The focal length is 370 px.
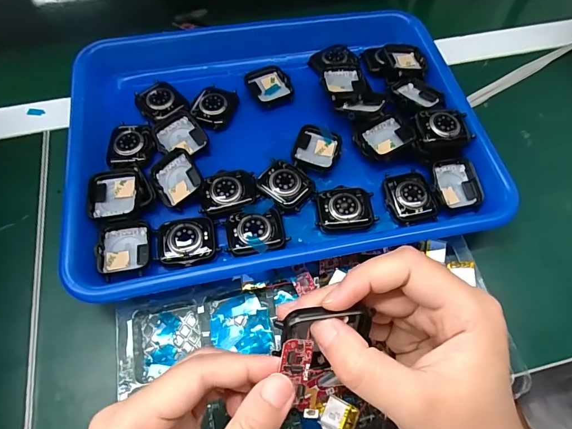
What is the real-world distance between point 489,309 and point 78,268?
242 mm

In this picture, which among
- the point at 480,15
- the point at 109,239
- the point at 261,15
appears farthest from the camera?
the point at 261,15

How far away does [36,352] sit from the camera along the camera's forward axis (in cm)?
26.2

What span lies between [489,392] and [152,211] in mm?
240

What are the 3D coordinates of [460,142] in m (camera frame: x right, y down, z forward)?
(0.143, -0.059, 0.304)

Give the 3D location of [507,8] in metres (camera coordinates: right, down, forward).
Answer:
(0.531, -0.494, 0.895)

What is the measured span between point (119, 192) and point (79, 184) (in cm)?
2.8

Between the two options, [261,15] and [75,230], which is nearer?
[75,230]

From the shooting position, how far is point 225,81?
13.89 inches

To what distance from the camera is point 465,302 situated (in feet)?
0.519

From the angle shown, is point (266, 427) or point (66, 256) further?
point (66, 256)

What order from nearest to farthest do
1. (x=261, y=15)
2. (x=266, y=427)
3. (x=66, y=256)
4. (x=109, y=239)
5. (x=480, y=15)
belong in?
(x=266, y=427)
(x=66, y=256)
(x=109, y=239)
(x=480, y=15)
(x=261, y=15)

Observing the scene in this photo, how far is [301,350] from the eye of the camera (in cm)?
16.4

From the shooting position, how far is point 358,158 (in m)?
0.316

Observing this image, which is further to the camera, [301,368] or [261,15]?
[261,15]

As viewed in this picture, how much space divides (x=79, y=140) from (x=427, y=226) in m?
0.281

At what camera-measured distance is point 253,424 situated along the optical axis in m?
0.143

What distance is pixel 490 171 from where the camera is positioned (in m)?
0.292

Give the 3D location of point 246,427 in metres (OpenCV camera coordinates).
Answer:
(-0.015, 0.083, 0.142)

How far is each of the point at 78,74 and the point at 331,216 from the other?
24.8cm

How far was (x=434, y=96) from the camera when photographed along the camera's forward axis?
0.337 m

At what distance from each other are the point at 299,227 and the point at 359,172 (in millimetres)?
71

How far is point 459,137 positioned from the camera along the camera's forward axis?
0.987ft
